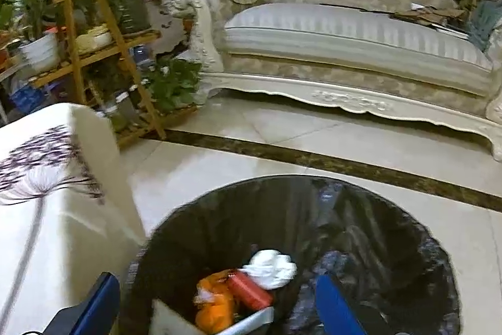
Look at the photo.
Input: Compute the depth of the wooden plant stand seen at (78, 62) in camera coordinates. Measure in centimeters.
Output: Roughly 102.4cm.
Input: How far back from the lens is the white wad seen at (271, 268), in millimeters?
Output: Roughly 308mm.
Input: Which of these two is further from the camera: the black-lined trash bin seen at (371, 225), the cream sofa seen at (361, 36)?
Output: The cream sofa is farther.
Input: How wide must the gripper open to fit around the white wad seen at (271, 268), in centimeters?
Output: I'd put it at 4.5cm.
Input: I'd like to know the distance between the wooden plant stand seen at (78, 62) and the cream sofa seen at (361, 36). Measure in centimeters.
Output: roughly 112.5cm
